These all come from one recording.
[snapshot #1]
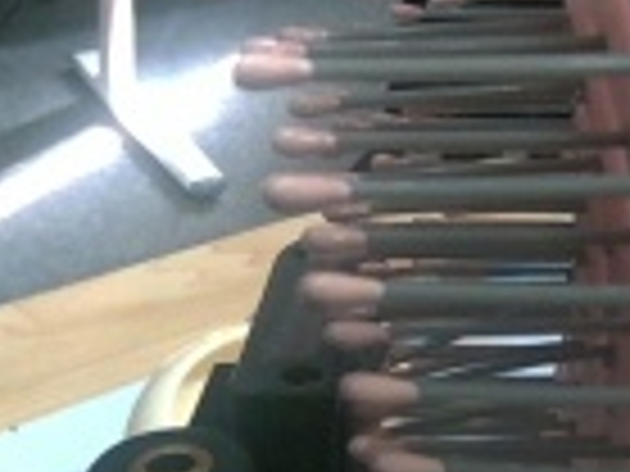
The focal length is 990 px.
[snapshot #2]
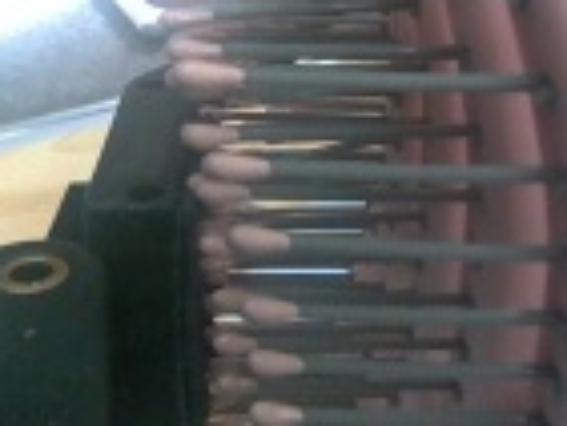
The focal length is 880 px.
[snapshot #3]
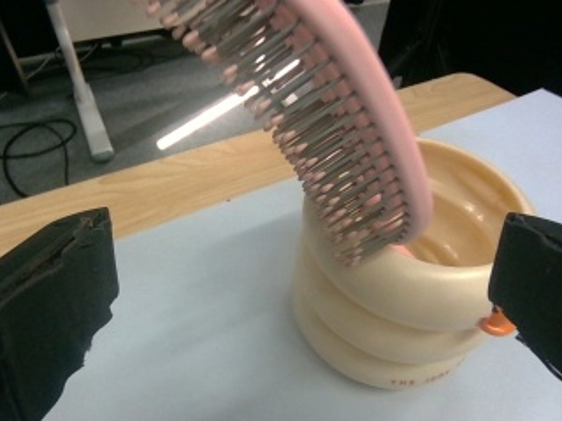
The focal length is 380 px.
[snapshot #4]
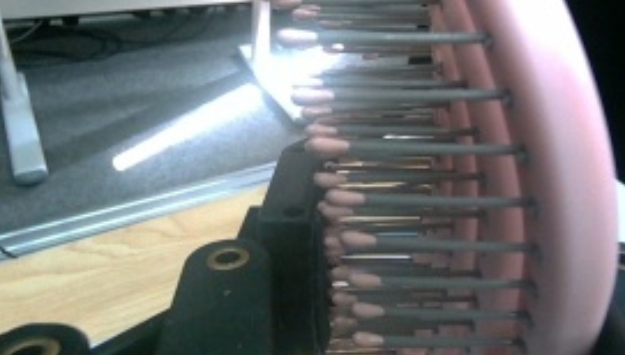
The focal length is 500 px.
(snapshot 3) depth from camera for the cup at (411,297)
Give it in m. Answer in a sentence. I'd say 0.14 meters.
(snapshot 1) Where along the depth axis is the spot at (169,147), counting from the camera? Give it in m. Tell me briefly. Approximately 1.78 meters.
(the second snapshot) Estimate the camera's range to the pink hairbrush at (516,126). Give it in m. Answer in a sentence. It's 0.06 meters away.
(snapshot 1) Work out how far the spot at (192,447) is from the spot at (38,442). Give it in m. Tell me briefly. Just about 0.35 meters.
